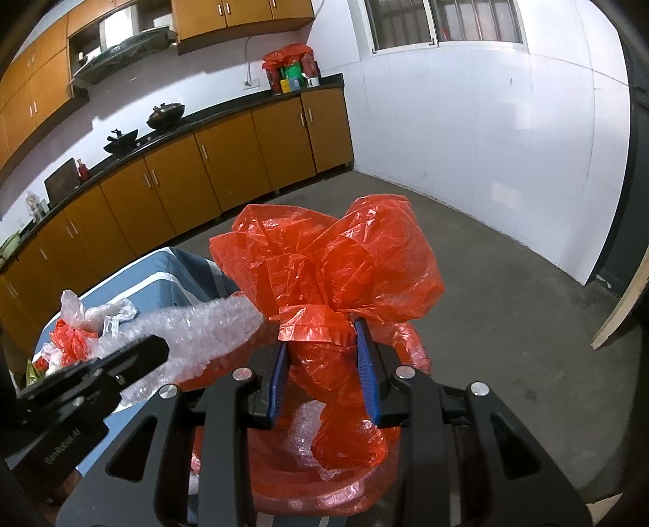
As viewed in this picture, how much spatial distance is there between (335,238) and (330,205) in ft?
5.06

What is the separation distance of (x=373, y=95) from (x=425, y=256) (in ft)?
5.75

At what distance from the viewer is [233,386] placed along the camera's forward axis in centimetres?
6.8

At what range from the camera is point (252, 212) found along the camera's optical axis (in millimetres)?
107

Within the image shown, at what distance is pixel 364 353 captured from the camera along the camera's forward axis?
89 millimetres

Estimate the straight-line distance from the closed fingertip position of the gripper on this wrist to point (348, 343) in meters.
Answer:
0.03

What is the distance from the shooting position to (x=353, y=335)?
10.2 centimetres

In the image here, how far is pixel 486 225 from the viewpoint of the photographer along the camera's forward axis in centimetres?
115.2

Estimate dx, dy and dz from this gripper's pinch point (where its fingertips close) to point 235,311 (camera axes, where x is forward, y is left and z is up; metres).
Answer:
(0.034, 0.062, 0.004)

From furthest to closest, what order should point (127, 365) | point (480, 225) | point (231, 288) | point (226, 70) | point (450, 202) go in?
1. point (226, 70)
2. point (450, 202)
3. point (480, 225)
4. point (231, 288)
5. point (127, 365)

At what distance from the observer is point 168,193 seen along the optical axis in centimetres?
140.6

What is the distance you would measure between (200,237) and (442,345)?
1.61 metres

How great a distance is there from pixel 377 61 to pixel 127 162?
1741 mm

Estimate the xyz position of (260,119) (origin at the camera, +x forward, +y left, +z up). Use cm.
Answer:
(147.3, 43.5, 99.1)

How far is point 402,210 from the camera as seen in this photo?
104 mm

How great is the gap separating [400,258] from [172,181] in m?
1.74

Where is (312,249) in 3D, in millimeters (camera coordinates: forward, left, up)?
(104, 5, 6)

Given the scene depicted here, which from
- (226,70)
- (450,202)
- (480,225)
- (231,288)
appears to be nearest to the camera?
(231,288)

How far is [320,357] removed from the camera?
0.10 m

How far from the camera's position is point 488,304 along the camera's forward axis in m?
0.79

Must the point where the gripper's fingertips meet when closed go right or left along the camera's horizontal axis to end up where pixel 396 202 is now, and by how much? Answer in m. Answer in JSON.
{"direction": "right", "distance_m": 0.031}

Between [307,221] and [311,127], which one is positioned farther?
[311,127]

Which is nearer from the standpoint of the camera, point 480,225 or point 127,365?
point 127,365

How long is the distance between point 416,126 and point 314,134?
0.79 meters

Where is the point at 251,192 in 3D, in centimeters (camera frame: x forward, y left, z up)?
(172.7, 53.2, 52.0)

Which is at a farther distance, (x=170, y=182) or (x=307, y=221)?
(x=170, y=182)

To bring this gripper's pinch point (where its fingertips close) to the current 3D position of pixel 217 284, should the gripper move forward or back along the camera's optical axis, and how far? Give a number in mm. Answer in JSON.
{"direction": "forward", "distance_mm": 539}
